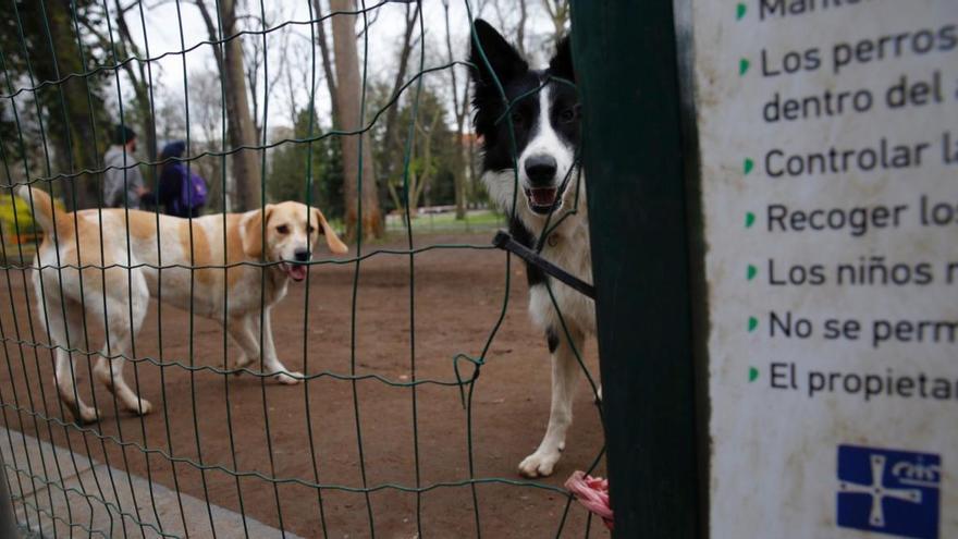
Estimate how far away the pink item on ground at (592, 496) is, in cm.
109.8
